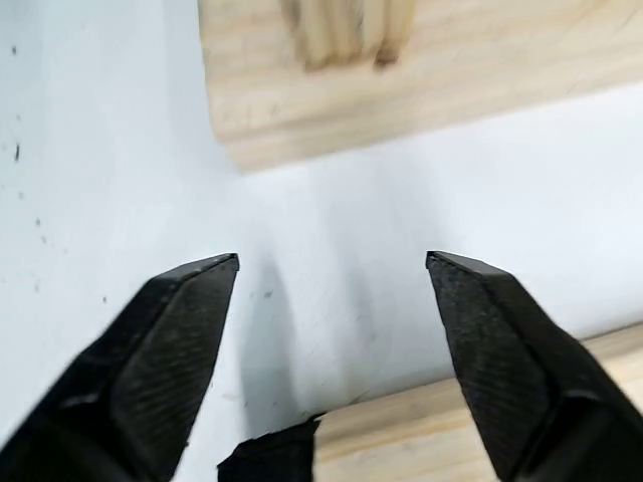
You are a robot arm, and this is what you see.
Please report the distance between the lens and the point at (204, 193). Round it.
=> It's roughly 0.13 meters from the lens.
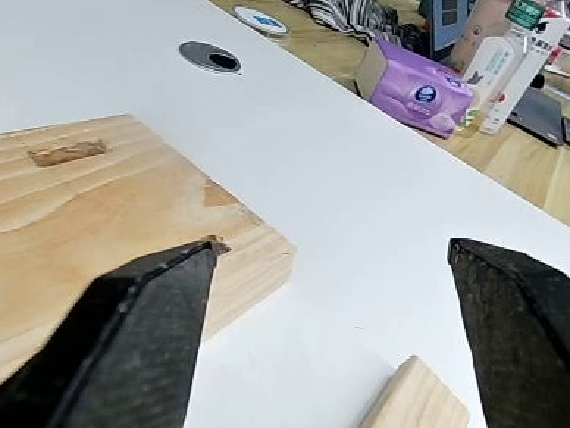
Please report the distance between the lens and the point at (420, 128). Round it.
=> It's roughly 0.54 meters from the lens.
